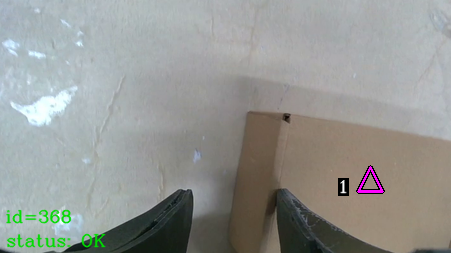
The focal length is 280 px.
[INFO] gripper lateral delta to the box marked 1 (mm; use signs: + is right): +86
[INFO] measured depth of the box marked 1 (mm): 176
